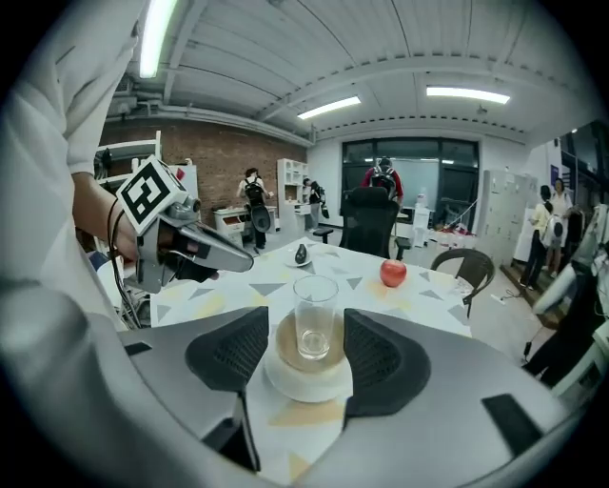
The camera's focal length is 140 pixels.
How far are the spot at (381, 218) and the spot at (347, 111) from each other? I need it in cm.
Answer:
approximately 293 cm
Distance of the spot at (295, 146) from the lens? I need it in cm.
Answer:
approximately 389 cm
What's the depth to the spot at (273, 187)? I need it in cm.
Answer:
approximately 361 cm
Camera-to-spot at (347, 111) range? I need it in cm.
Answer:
approximately 247 cm
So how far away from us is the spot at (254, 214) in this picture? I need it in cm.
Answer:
approximately 241 cm
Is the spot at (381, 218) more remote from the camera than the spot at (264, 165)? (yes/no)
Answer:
no
